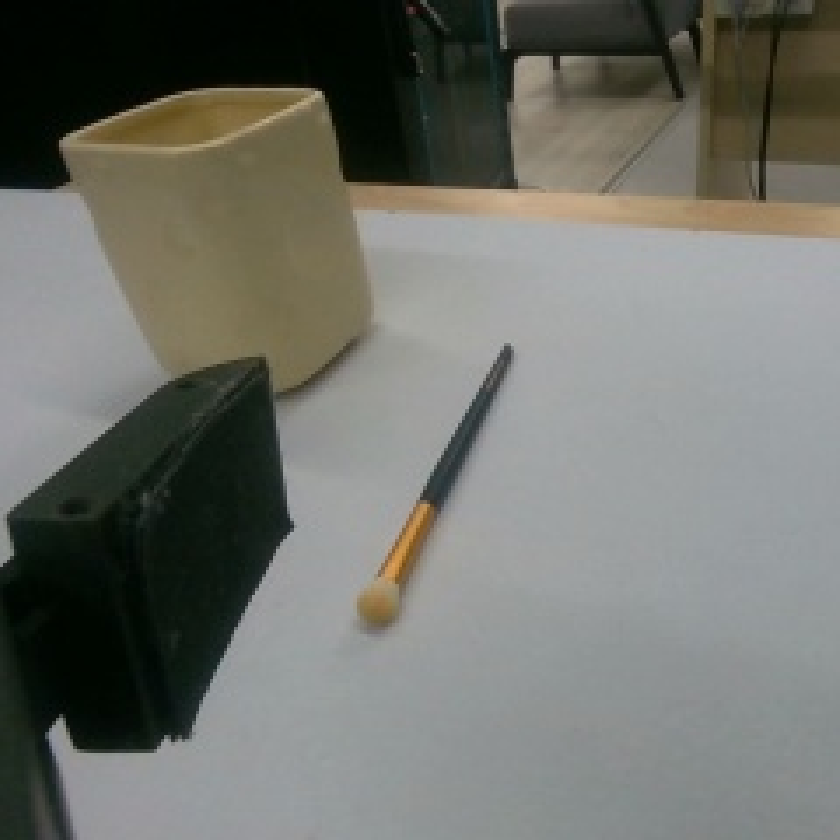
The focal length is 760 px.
- Estimate the actual length of the cup. Tell me briefly.
- 14.2 cm, roughly.
- Need depth of the cup from the camera. Tell me briefly.
- Close to 26.8 cm.
- The cup width? Tell me briefly.
- Maybe 9.9 cm.
